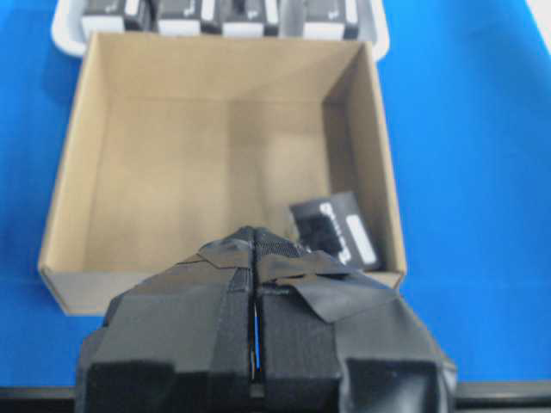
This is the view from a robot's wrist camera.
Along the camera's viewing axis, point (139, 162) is 440 millimeters out.
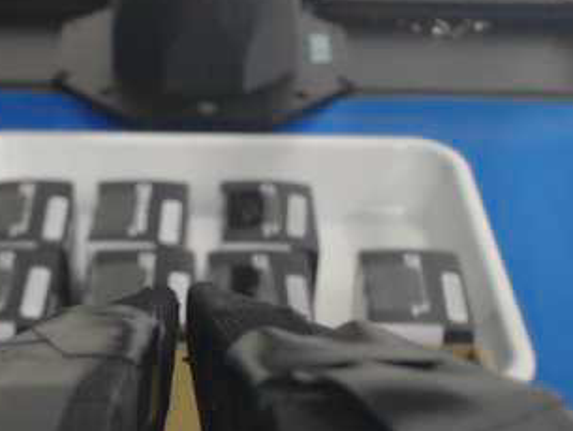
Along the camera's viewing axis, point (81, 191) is 658 millimeters out.
